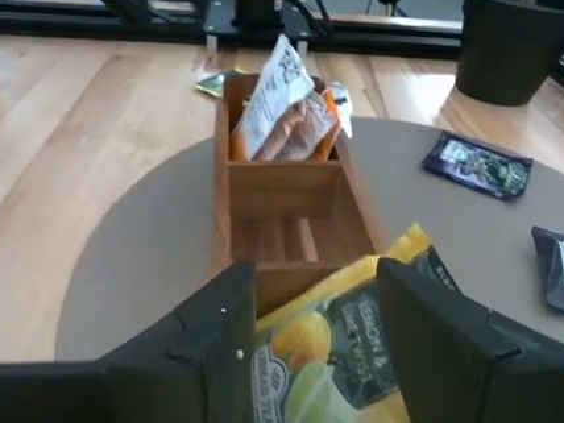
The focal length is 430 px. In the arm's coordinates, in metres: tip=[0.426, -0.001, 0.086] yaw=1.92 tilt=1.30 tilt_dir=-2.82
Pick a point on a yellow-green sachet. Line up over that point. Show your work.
Yellow-green sachet: at (339, 345)
Going straight down, the gripper lands at: (297, 403)
Gap right in the picture ≈ 0.014 m
Gap up in the picture ≈ 0.015 m
Picture right, in the arm's axes = (cos(yaw), sin(yaw)) = (cos(1.92), sin(1.92)) = (-0.342, 0.940)
Picture up, in the arm's axes = (-sin(yaw), cos(yaw)) = (-0.940, -0.342)
Move = gap right * picture right + gap up * picture up = 0.014 * (-0.342, 0.940) + 0.015 * (-0.940, -0.342) = (-0.019, 0.008) m
Goal = tip + move = (0.426, -0.001) + (-0.019, 0.008) = (0.407, 0.007) m
Length of the move = sqrt((-0.019)^2 + 0.008^2) = 0.021 m
Already lined up (within 0.02 m)? 0.021 >= 0.02, so no
